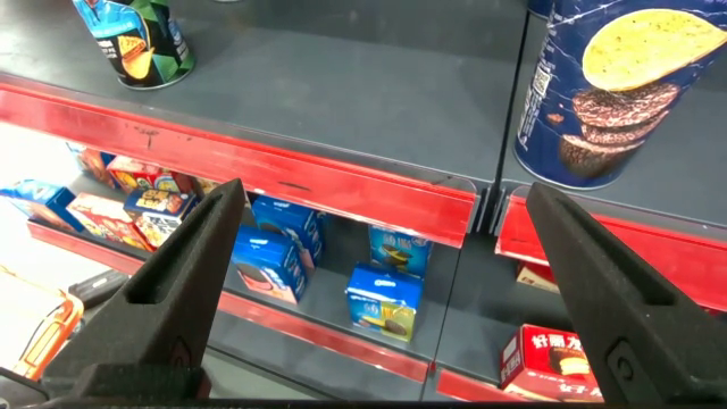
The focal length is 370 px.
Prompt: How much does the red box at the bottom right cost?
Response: I can't tell the price of that red box from the photo.

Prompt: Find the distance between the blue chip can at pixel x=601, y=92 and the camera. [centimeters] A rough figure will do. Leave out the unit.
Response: 18

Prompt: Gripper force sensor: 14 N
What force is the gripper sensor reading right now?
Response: The gripper force sensor reads 14 N.

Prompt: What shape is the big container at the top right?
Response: It is a cylinder.

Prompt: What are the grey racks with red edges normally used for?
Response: Displaying and storing products

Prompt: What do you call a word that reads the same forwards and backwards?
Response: A palindrome

